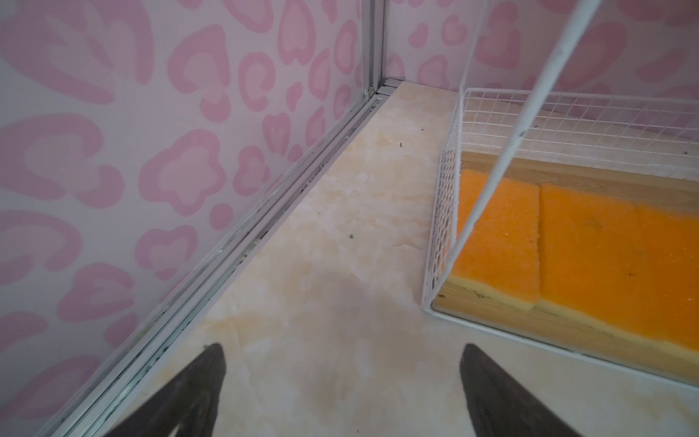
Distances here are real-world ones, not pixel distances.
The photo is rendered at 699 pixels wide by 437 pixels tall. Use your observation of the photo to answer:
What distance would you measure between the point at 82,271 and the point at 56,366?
0.287 ft

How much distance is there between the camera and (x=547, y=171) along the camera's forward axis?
0.270 metres

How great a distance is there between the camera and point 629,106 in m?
0.327

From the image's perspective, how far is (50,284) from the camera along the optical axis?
0.641ft

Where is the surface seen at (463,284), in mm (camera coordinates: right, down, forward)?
(101, 50, 198)

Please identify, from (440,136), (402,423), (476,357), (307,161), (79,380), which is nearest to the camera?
(476,357)

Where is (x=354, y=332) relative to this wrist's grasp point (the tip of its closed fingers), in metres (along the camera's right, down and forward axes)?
(0.013, 0.039, 0.111)

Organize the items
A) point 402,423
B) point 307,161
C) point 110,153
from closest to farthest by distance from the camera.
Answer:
point 402,423
point 110,153
point 307,161

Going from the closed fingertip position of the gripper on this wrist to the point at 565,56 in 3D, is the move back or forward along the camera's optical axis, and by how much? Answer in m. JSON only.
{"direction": "back", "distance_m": 0.032}

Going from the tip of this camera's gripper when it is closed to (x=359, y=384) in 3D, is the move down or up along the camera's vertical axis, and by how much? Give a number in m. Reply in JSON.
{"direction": "down", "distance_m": 0.066}

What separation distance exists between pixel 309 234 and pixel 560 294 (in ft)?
0.708

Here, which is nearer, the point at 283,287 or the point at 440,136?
the point at 283,287

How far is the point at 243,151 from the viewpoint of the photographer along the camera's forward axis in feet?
0.998

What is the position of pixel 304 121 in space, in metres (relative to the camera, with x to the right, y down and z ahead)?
(-0.055, -0.140, 0.378)

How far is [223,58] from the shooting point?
24.7 centimetres

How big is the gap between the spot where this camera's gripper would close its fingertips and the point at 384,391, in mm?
114

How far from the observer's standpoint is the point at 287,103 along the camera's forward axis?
0.338m

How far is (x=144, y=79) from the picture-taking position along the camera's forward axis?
0.657ft

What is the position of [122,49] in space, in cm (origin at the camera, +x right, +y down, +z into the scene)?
(-16.4, -11.9, 18.4)

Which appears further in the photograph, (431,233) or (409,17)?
(409,17)

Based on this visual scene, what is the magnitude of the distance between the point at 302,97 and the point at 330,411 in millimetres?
351

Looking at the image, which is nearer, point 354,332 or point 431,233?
point 354,332

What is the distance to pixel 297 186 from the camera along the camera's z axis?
33.0 centimetres

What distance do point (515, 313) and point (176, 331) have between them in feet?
1.014

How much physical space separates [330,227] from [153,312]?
21.8 cm

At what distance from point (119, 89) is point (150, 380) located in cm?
21.9

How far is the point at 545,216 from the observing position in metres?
0.216
